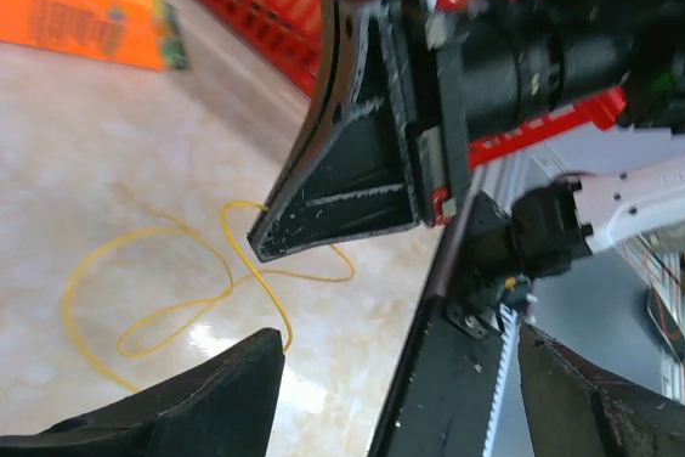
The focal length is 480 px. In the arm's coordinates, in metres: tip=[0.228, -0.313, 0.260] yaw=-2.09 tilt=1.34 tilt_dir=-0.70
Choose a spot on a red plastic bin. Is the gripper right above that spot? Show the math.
Red plastic bin: at (276, 18)
Going straight down, the gripper lands at: (185, 417)
Error right in the image ≈ 0.000 m
Error up in the image ≈ 0.332 m
Image right, in the arm's axes = (cos(yaw), sin(yaw)) = (cos(-2.09), sin(-2.09)) = (-0.496, -0.868)
Image up, in the arm's axes = (-sin(yaw), cos(yaw)) = (0.868, -0.496)
Move = error right × image right + error up × image up = 0.000 × (-0.496, -0.868) + 0.332 × (0.868, -0.496) = (0.288, -0.165) m
New position = tip + move = (0.228, -0.313) + (0.288, -0.165) = (0.516, -0.478) m
Length of the move = √(0.288² + (-0.165)²) = 0.332 m
Lined up (within 0.02 m)? 0.332 ≥ 0.02, so no
